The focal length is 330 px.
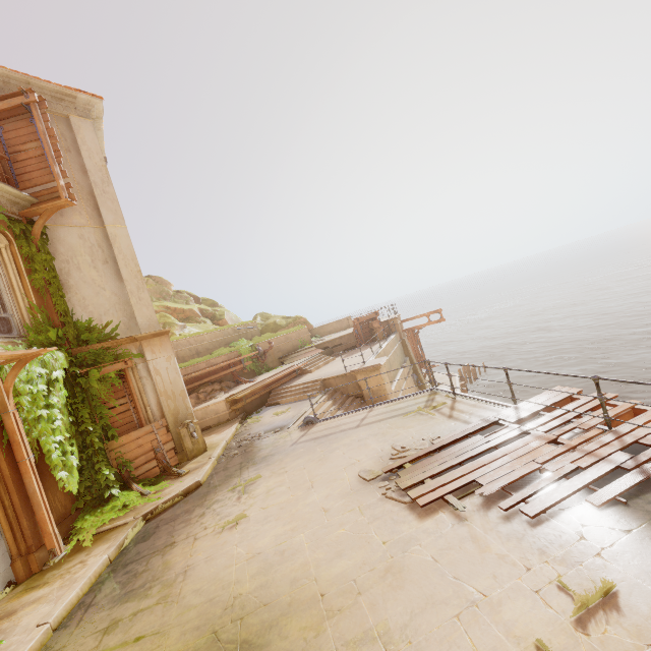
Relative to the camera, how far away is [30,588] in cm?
618

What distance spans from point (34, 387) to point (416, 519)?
8.81 meters

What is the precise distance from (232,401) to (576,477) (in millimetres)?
13288

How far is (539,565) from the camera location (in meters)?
3.62

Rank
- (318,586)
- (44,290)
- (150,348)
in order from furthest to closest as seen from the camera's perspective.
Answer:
(150,348) → (44,290) → (318,586)

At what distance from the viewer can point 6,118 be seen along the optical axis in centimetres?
938

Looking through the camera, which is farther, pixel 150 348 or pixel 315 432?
pixel 150 348

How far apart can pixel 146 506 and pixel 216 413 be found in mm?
6595

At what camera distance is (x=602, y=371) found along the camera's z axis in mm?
26609

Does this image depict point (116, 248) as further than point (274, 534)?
Yes

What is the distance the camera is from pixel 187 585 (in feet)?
16.8

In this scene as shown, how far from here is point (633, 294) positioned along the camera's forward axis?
50656mm

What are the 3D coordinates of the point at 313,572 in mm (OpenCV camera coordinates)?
(-164, 3458, 4562)

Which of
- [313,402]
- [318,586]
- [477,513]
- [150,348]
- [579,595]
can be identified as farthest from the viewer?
[313,402]

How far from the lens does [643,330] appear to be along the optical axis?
33.3 metres

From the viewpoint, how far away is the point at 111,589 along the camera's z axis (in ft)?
18.5

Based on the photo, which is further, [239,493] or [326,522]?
[239,493]

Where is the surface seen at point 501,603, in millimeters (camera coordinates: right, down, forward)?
(1810, 2853, 3338)

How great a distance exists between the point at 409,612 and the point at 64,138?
1516cm

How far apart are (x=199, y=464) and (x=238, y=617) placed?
6674 mm

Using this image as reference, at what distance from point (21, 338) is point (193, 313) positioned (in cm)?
2030

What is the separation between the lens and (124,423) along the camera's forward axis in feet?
33.3

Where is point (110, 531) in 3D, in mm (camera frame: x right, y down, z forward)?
(-4967, 4756, 7516)
